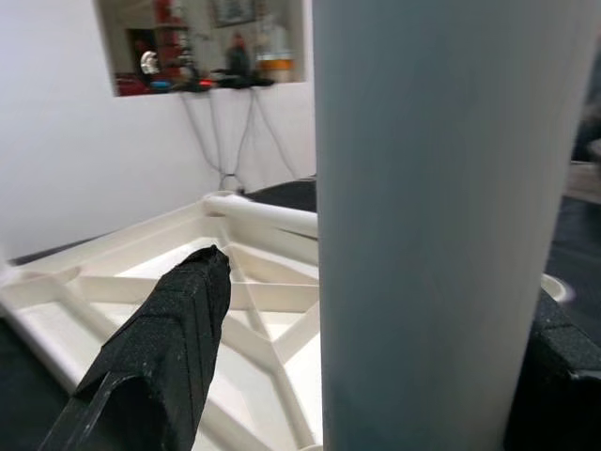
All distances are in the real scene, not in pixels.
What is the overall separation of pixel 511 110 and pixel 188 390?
0.07 m

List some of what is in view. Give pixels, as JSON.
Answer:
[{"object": "leg", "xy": [423, 226]}]

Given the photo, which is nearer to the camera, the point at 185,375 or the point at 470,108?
the point at 470,108

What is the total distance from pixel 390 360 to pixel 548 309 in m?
0.03

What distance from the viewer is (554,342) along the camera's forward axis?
62 millimetres

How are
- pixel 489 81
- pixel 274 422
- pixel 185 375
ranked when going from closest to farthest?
1. pixel 489 81
2. pixel 185 375
3. pixel 274 422

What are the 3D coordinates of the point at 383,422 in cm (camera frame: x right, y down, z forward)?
(1.4, 3.4, 6.5)

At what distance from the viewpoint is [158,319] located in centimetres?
6.9

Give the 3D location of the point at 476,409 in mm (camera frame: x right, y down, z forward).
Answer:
(28, 30, 61)

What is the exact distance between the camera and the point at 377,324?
0.201ft

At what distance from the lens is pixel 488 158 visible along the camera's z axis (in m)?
0.05

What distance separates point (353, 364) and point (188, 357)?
0.03 metres

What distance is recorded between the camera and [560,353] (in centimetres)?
6.0

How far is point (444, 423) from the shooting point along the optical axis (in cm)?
6.1

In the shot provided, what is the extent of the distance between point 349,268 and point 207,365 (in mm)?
40

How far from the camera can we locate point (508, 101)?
0.05 m

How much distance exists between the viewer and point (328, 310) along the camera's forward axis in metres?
0.07

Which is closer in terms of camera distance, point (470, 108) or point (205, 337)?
point (470, 108)
